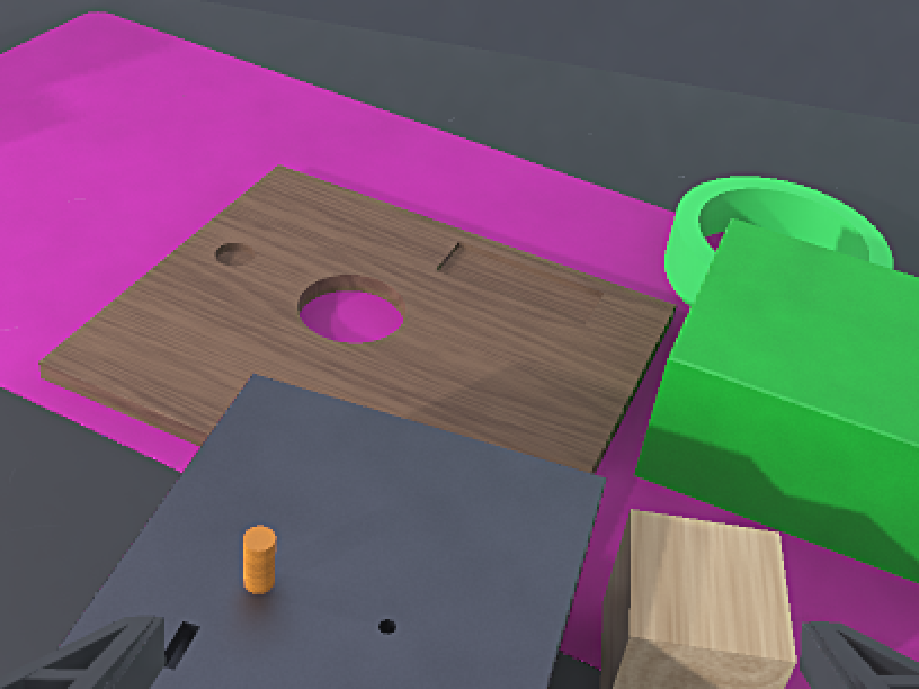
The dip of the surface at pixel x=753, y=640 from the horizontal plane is 0°.
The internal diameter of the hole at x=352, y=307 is 1.7 inches.
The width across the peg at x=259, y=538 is 0.3 inches.
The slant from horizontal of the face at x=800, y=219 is 90°.
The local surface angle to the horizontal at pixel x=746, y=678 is 90°.
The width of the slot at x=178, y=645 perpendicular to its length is 0.2 inches.
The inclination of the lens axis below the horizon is 41°.
